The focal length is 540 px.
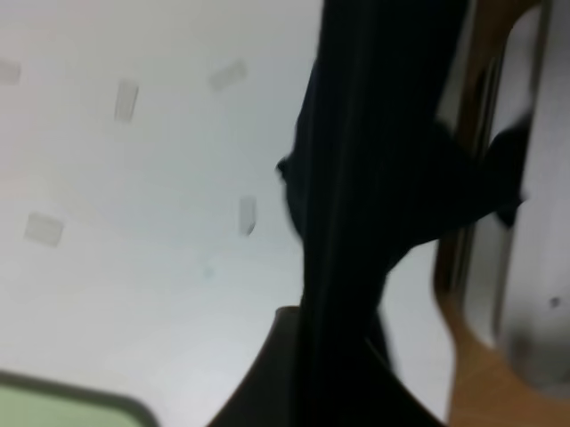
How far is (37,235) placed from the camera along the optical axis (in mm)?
428

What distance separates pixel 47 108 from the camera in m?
0.425

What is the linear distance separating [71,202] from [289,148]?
6.90 inches

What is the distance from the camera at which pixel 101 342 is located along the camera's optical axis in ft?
1.390

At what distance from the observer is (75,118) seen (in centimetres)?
42.2

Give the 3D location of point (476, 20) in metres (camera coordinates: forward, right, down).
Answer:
(0.389, 0.137, -0.136)

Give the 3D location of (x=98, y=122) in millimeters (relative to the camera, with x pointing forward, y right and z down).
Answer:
(420, -143, -68)

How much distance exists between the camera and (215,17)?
16.06 inches

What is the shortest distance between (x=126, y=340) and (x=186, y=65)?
21.6 cm

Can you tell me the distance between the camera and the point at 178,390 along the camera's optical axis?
41.7 cm

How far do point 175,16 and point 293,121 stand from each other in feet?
0.393

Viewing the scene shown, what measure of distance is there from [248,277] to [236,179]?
0.244 feet

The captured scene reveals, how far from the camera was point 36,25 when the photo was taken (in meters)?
0.425

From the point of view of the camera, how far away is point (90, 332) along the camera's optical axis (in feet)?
1.393

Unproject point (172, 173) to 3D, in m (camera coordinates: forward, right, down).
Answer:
(0.414, -0.085, -0.029)

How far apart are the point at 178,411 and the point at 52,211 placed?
183 mm

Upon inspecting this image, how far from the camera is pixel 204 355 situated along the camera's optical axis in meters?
0.414

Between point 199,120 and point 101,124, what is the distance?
0.077 metres
